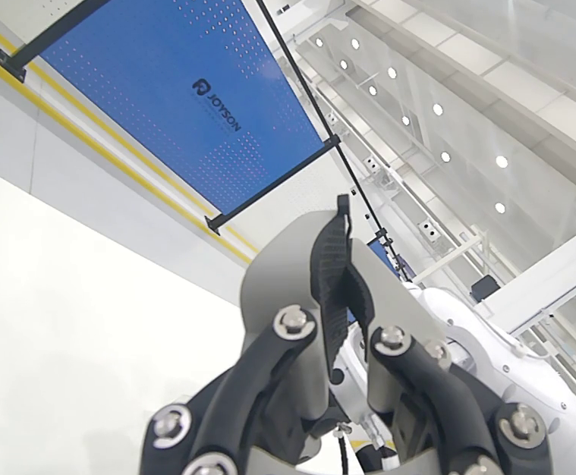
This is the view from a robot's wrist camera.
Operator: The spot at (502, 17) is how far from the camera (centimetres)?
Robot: 364.1 cm
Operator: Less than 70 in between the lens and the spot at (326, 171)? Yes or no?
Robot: no
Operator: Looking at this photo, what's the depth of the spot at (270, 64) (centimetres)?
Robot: 206.2 cm
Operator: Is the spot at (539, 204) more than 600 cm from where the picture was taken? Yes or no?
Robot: no
